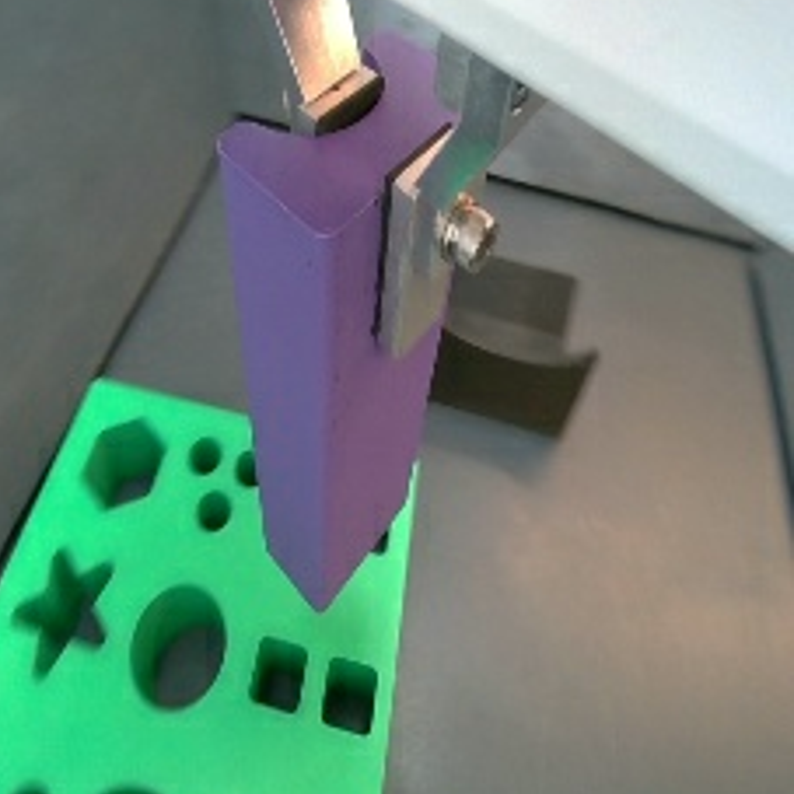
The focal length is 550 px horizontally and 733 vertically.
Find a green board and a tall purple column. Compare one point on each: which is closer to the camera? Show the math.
Green board: pixel (138, 655), depth ~ 31.2 cm
Tall purple column: pixel (337, 421), depth ~ 15.7 cm
Comparison: 15.7 < 31.2
Answer: tall purple column
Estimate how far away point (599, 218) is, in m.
0.552
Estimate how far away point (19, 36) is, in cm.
37.3
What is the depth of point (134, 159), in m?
0.482
